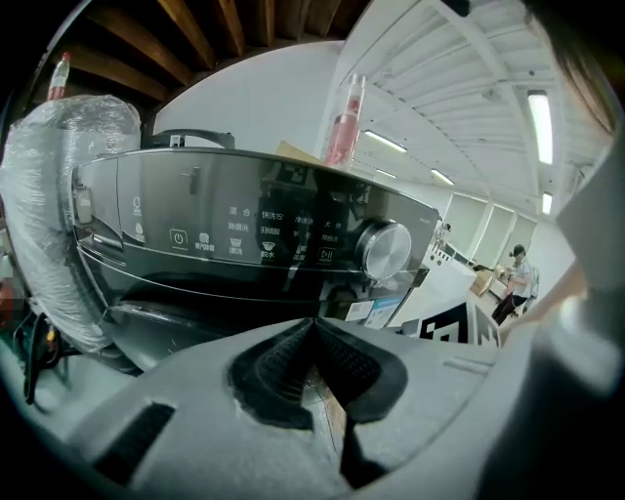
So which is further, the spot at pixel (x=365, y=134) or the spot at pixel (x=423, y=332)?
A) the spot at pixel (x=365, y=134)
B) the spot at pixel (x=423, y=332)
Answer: A)
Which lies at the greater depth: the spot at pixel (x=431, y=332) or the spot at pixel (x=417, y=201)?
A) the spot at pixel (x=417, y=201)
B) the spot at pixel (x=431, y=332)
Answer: A)
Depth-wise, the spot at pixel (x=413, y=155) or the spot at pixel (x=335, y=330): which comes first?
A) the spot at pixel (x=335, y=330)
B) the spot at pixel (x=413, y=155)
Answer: A)
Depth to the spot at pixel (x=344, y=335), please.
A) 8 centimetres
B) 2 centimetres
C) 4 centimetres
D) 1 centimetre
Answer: A)
